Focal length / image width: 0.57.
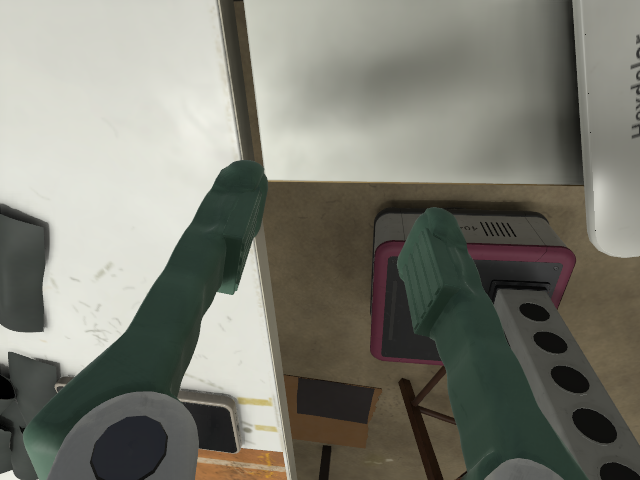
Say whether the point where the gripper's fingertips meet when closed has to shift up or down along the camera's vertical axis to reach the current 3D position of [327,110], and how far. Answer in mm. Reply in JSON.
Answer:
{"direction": "up", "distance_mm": 58}

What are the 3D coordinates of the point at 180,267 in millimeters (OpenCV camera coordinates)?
(-32, 6, 85)

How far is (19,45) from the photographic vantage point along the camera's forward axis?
0.611 feet

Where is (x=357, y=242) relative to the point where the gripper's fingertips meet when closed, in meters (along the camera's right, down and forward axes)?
(0.105, 0.014, 0.964)

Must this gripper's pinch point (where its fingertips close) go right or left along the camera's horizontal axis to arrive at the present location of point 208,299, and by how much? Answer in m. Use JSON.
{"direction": "left", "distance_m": 0.034}

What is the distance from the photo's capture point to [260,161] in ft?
3.296

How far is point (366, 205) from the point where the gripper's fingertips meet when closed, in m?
0.910

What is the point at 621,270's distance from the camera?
3.401 feet

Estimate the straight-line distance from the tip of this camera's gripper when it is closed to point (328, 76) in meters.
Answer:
0.081

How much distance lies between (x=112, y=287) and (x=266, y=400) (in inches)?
6.06

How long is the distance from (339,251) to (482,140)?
0.947 meters

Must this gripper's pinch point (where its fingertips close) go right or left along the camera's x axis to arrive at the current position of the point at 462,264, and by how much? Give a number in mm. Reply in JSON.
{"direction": "right", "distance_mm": 38}

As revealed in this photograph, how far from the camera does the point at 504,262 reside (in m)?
0.795

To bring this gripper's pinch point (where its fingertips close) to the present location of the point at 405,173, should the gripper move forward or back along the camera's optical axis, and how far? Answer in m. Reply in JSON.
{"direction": "forward", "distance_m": 0.060}

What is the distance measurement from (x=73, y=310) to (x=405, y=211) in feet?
2.557

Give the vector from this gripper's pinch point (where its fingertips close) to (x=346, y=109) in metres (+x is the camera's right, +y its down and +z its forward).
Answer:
(0.007, -0.058, 0.047)

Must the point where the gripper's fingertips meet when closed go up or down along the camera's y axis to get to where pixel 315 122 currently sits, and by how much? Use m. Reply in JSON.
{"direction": "up", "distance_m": 0.053}

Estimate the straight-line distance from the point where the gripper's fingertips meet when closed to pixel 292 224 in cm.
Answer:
96.5

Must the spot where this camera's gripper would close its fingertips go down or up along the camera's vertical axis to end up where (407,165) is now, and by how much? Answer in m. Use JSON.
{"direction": "up", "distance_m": 0.032}

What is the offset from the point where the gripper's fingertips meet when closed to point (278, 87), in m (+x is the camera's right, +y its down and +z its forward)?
(-0.026, -0.068, 0.045)
